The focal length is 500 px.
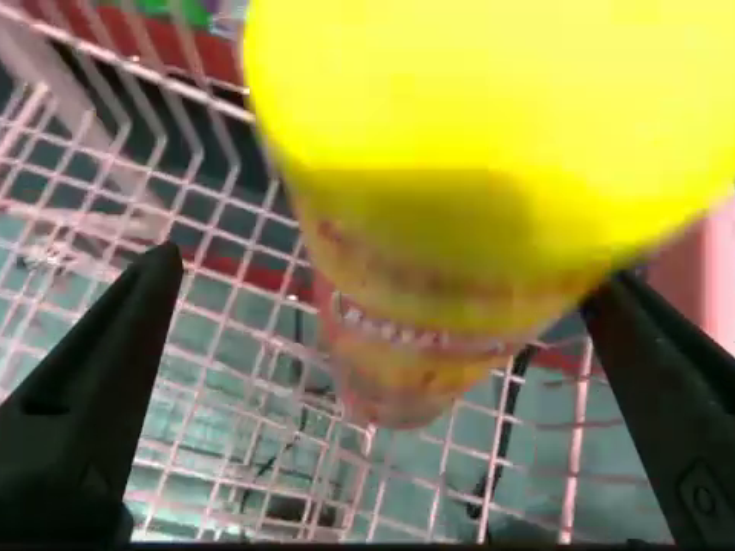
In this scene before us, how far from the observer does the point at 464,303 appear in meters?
0.09

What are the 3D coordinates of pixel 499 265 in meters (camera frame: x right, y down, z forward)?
(0.020, -0.001, 0.079)

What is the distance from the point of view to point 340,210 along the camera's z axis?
0.261 ft

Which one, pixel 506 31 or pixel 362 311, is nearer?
pixel 506 31

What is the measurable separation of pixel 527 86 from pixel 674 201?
2.7 centimetres

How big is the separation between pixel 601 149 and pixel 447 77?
0.03 meters

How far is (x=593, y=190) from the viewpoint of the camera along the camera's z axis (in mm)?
74

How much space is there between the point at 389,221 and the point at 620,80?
4.0 centimetres

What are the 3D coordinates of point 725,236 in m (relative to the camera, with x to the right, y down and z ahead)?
(0.122, -0.013, 0.177)

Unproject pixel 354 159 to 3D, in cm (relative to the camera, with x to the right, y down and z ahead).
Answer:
(-0.2, -1.8, 7.7)

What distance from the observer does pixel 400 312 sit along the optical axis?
0.333ft

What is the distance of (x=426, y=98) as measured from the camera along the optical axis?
0.08 metres

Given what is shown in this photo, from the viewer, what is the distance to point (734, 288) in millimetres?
171

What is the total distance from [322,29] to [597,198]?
0.166 ft

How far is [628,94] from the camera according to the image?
7.7 centimetres

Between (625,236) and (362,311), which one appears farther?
(362,311)

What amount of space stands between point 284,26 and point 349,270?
44 mm

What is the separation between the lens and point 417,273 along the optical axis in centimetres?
8.5

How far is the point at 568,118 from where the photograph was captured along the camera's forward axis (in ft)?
0.25
